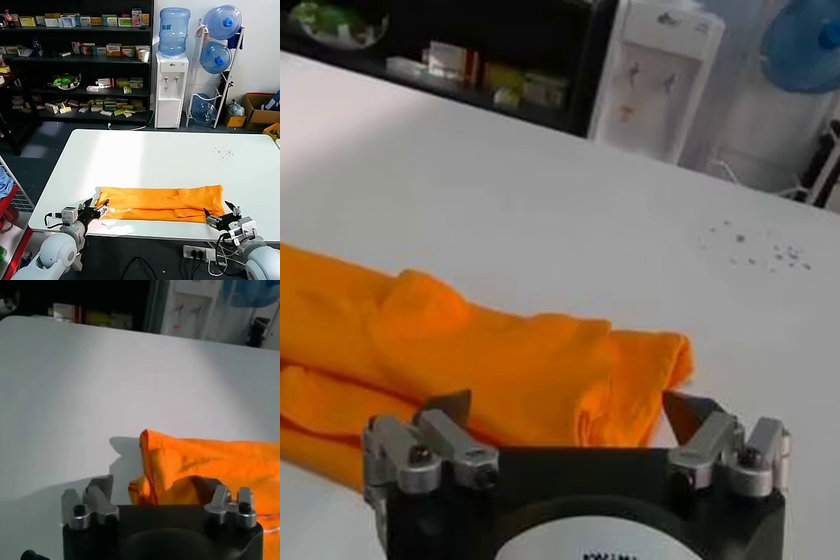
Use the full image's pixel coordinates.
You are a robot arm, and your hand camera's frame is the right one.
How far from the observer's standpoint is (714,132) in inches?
73.39

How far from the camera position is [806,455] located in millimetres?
313

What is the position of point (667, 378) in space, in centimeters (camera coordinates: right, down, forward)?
(6.9, 6.3, 32.2)

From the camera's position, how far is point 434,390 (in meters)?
0.28

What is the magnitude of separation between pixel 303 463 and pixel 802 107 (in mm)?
1937

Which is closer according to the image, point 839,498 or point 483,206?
point 839,498

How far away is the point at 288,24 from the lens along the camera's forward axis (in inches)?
71.02

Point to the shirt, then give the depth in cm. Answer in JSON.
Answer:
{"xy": [311, 312], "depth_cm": 30.3}

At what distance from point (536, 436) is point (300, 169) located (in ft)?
1.16

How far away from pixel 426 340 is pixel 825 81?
1.41m

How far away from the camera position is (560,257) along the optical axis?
43.1 centimetres

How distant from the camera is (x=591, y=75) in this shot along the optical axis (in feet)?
5.56

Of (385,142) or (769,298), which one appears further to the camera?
(385,142)

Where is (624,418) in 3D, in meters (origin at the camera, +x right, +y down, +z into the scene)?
(0.038, 0.083, 0.298)

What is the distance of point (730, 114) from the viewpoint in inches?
71.92

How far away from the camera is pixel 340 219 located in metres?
0.41

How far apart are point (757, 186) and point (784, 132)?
0.21 m

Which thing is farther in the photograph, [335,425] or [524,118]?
[524,118]
